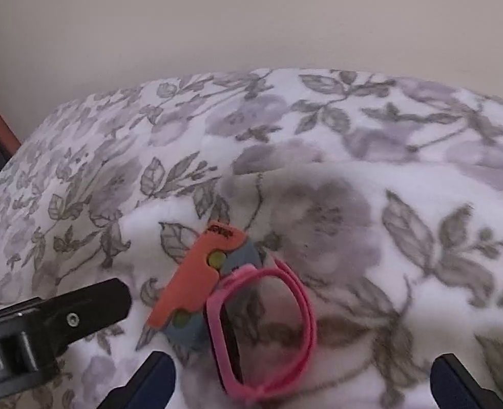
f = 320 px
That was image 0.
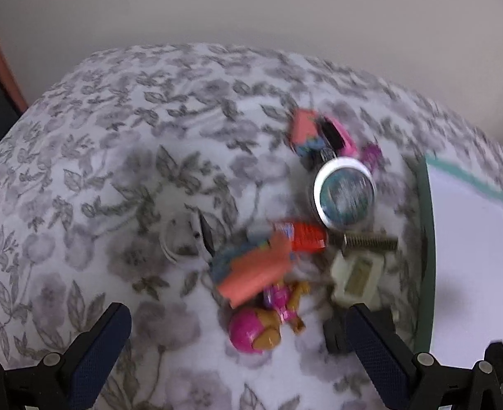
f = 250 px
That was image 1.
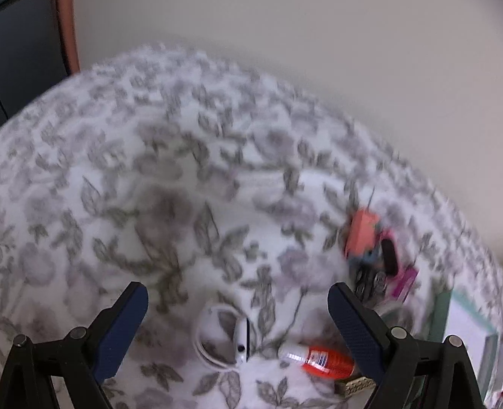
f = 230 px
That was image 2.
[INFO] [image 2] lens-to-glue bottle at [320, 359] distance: 163 mm
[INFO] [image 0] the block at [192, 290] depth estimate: 158 mm
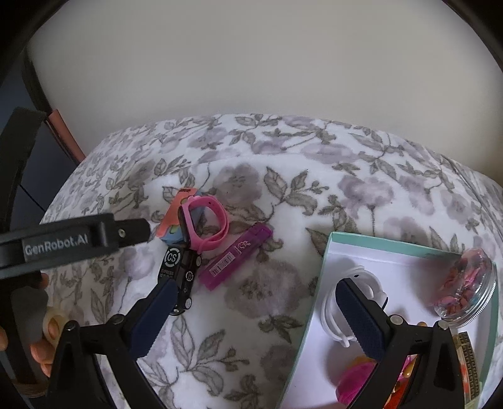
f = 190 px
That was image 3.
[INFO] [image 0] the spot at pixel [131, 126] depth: 358 mm
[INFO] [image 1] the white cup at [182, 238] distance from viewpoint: 245 mm
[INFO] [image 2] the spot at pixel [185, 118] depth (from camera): 325 mm
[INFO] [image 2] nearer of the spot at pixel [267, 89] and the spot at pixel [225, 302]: The spot at pixel [225, 302]
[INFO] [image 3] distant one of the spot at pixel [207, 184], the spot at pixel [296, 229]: The spot at pixel [207, 184]
